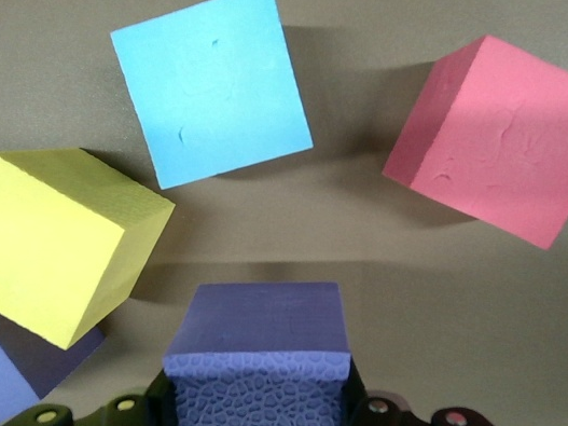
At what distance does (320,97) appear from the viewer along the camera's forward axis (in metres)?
0.209

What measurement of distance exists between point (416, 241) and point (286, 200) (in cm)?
7.2

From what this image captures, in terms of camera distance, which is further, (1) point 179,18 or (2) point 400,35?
(2) point 400,35

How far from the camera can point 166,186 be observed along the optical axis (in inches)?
6.34

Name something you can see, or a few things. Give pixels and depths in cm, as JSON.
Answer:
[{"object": "purple block", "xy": [261, 378], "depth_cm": 13.0}]

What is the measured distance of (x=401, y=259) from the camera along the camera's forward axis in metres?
0.221

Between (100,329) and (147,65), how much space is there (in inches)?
6.25

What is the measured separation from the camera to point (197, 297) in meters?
0.175

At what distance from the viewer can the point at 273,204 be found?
0.721ft

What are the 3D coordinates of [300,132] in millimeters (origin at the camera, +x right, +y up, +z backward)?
(6, 29, -154)

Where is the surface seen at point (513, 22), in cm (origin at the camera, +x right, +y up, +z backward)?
(10.9, 9.0, -19.7)

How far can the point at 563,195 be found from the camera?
0.500 feet

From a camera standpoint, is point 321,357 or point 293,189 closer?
point 321,357

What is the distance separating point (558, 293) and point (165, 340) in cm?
21.8

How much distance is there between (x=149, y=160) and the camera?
0.220 meters

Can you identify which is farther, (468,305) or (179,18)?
(468,305)

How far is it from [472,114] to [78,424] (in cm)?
16.1

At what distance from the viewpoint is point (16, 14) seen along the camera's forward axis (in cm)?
21.1
